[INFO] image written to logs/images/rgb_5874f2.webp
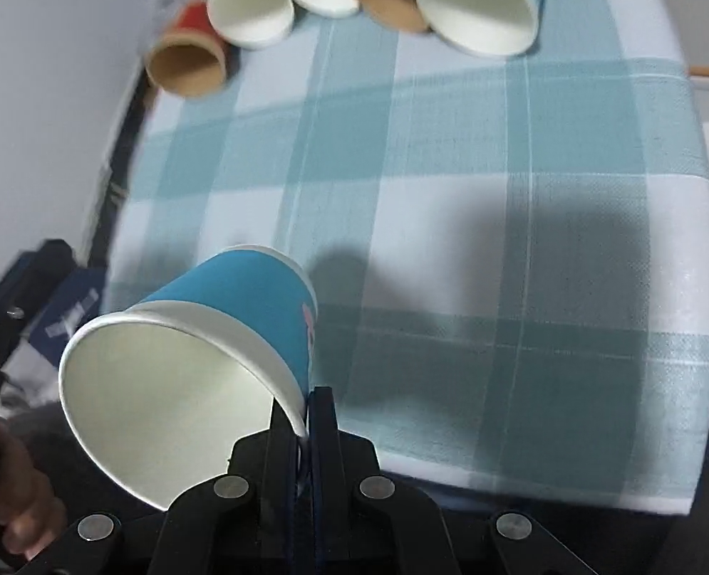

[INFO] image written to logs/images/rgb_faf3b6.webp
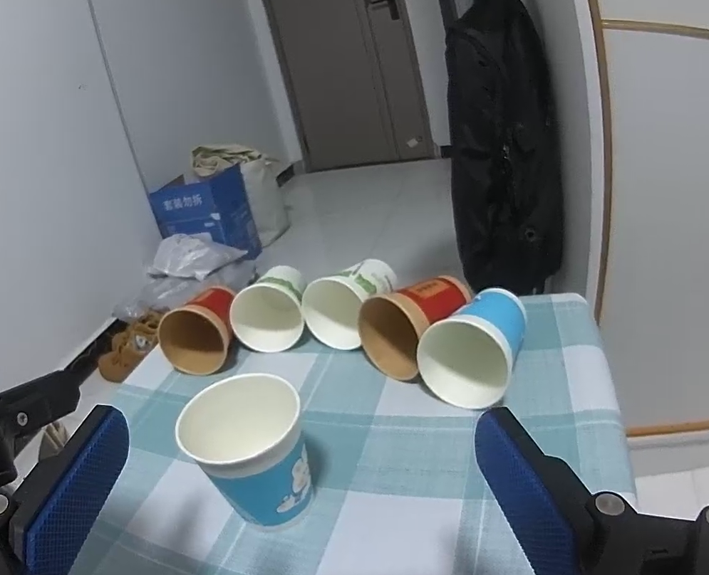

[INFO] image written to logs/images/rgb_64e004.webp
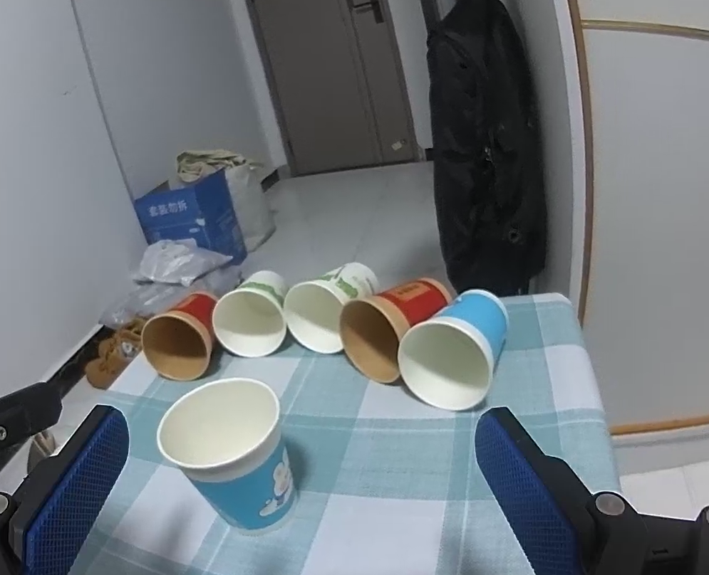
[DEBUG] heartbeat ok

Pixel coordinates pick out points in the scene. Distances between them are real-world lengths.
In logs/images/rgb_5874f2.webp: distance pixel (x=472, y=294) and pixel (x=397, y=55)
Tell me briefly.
approx 6.7 inches
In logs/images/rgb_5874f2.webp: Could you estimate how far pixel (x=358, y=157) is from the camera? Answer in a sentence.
The depth is 10.3 inches.
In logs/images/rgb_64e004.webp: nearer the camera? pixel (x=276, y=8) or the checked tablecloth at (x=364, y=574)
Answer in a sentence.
The closer one is the checked tablecloth at (x=364, y=574).
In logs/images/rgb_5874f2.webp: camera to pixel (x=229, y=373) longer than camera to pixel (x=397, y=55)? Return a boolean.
false
